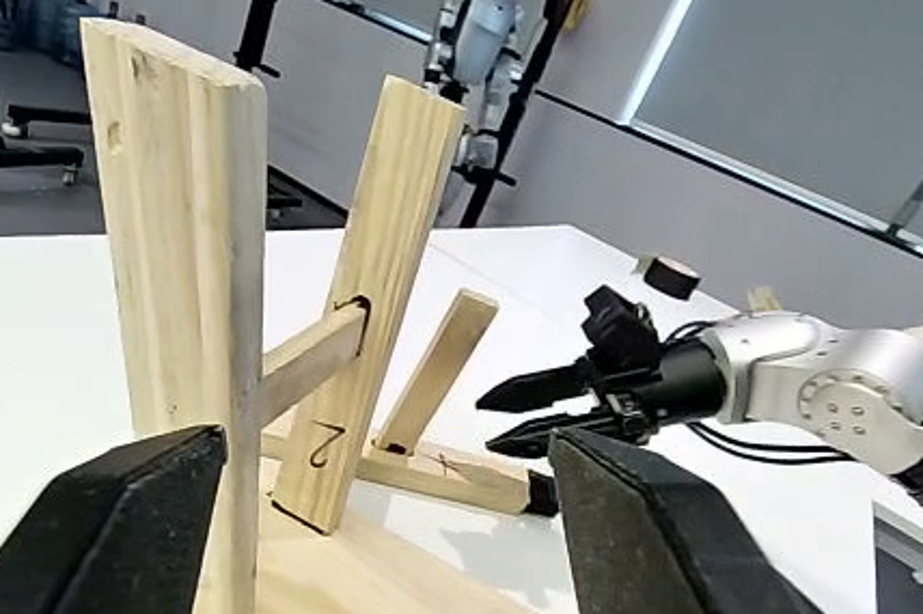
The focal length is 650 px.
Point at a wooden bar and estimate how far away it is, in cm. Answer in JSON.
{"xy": [180, 123], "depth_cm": 14.0}
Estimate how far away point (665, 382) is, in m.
0.39
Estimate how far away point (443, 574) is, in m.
0.35
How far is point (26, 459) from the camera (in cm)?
34.3
